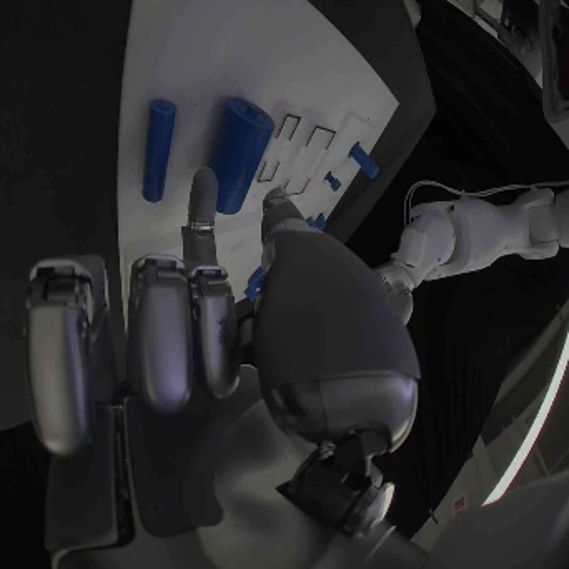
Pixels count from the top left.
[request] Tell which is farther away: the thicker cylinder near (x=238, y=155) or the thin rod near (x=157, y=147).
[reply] The thicker cylinder
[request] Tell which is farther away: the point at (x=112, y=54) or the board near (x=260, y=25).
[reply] The board near (x=260, y=25)
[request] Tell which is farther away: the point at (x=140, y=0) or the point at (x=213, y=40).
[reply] The point at (x=213, y=40)
